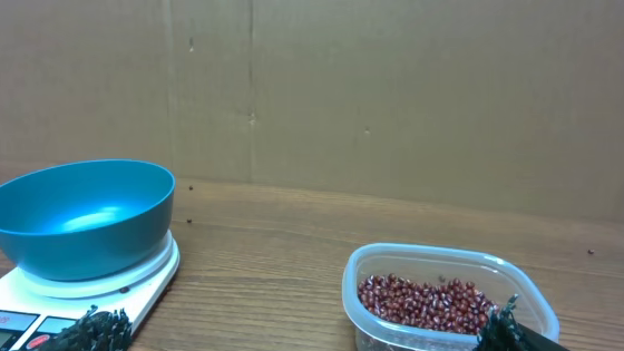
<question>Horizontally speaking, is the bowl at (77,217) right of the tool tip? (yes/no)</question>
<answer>no</answer>
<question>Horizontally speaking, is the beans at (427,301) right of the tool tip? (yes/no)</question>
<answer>yes</answer>
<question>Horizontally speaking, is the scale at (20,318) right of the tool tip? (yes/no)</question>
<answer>no</answer>
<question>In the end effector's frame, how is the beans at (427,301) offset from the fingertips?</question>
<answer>right by 10.7 centimetres, down by 14.7 centimetres, forward by 18.6 centimetres</answer>
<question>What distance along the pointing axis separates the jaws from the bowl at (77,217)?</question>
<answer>about 29.1 centimetres</answer>
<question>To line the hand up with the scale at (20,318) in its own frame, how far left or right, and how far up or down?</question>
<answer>left by 24.6 centimetres, down by 14.9 centimetres</answer>
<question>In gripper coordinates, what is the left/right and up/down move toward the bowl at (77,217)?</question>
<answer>left by 26.4 centimetres, down by 11.9 centimetres</answer>
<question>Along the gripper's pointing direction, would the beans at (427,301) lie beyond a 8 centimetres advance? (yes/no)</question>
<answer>yes</answer>
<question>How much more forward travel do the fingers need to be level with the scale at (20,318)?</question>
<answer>about 16.2 centimetres</answer>
